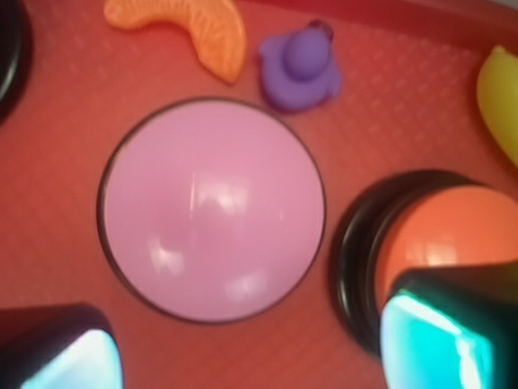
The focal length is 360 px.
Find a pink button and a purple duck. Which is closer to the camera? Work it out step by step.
Pink button: pixel (211, 208), depth ≈ 11.4 cm
Purple duck: pixel (300, 74), depth ≈ 13.4 cm
Compare the depths: 11.4 < 13.4
Answer: pink button
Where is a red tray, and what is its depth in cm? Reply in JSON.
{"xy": [274, 381], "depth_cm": 14.9}
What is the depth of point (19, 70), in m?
0.130
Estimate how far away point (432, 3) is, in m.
0.145
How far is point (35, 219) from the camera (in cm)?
13.8
